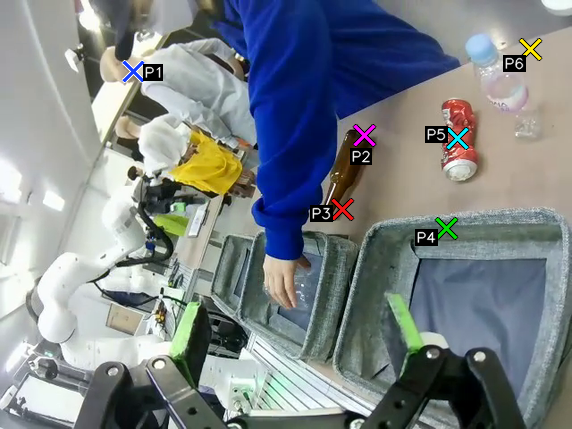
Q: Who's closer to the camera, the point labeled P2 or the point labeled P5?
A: the point labeled P5
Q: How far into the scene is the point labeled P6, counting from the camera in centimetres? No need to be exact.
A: 35 centimeters
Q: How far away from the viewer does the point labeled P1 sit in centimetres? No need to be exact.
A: 123 centimeters
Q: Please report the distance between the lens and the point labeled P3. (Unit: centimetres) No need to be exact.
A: 69 centimeters
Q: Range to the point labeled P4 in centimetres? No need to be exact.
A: 36 centimeters
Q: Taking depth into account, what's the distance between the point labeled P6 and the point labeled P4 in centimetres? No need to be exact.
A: 34 centimeters
